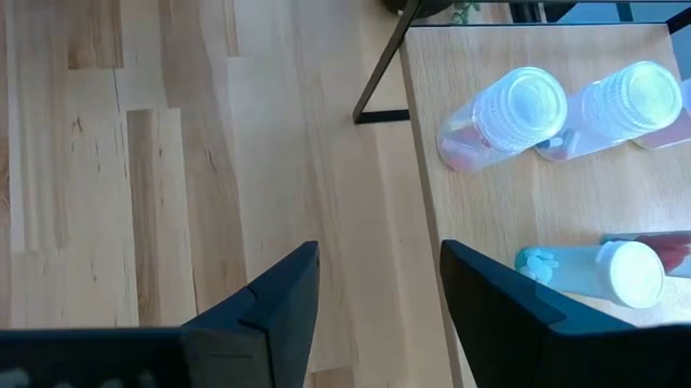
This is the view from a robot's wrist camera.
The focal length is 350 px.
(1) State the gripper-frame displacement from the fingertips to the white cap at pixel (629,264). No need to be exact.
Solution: right by 0.10 meters, then down by 0.02 meters, then forward by 0.02 meters
